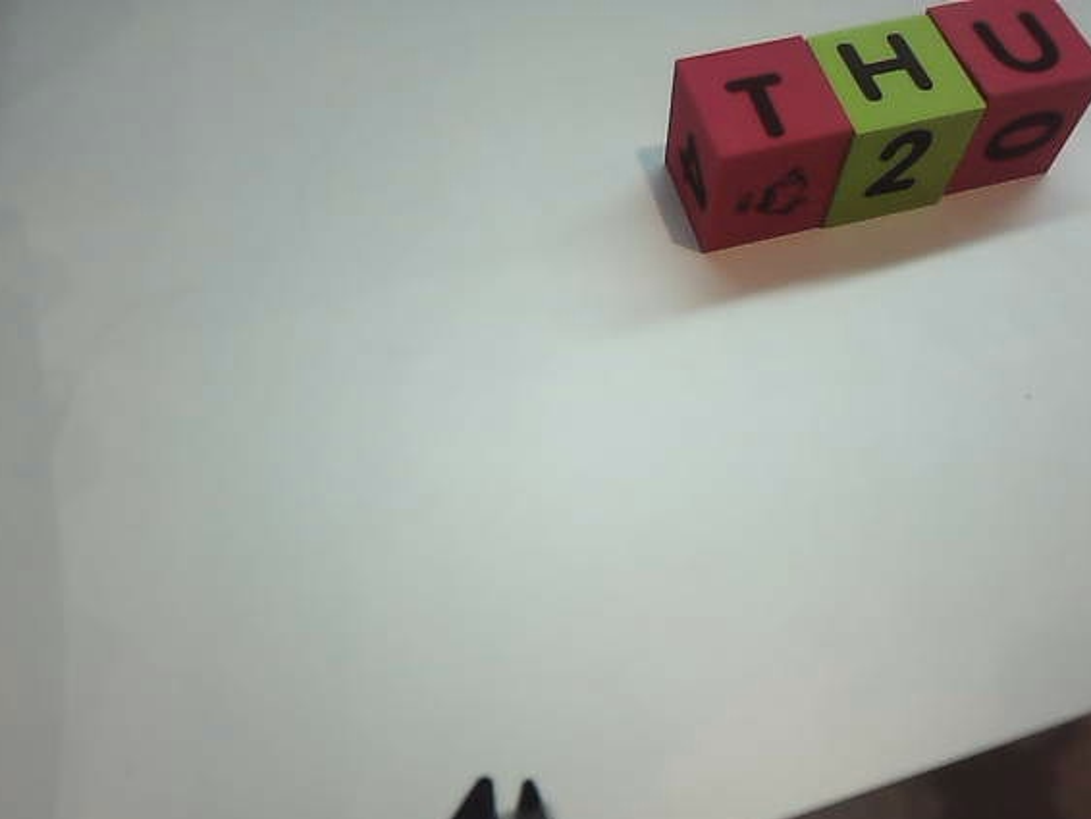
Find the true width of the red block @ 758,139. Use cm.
approximately 7.4 centimeters

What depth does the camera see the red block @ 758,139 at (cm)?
approximately 30.7 centimeters

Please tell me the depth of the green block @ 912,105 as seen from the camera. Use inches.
approximately 12.4 inches

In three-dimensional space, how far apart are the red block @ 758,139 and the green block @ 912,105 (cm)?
approximately 5.9 centimeters

